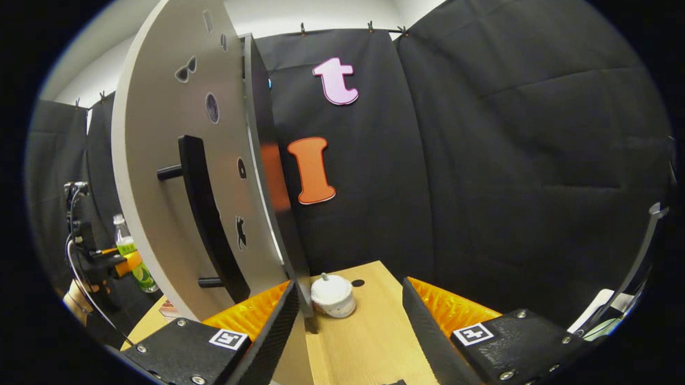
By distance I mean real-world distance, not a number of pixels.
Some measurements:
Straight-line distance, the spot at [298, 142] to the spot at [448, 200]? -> around 816 millimetres
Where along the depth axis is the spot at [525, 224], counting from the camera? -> around 615 millimetres
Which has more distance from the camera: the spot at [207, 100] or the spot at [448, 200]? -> the spot at [448, 200]
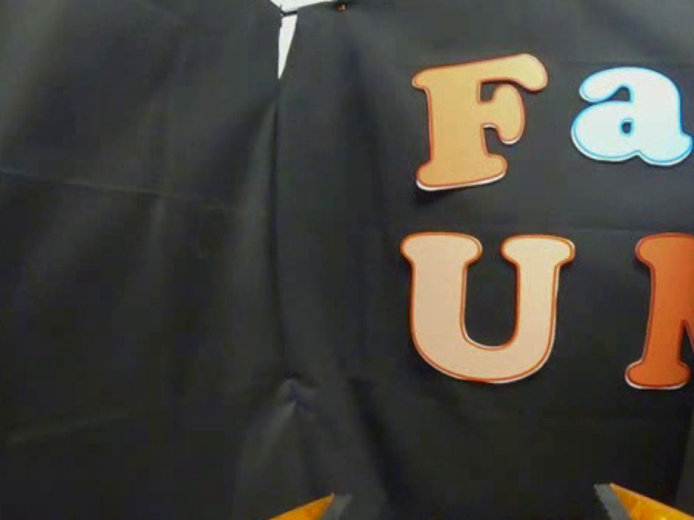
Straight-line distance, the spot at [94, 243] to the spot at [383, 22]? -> around 901 millimetres
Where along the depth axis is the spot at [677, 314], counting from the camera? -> around 725 millimetres
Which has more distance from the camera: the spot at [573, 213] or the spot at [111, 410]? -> the spot at [573, 213]
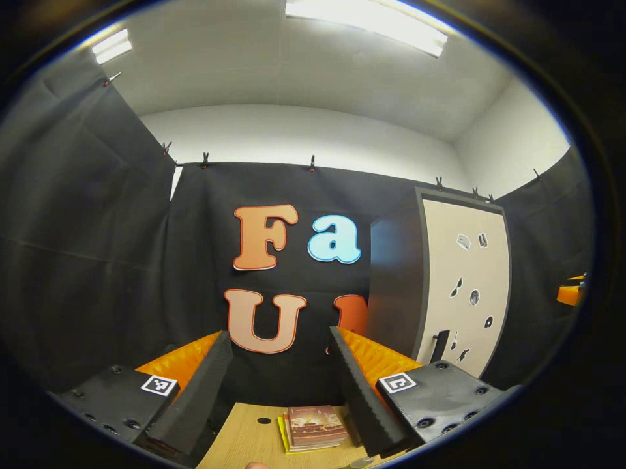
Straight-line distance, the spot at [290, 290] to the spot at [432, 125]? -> around 2461 millimetres
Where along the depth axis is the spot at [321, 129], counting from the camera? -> around 1644 millimetres
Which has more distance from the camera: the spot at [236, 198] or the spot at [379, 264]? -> the spot at [236, 198]
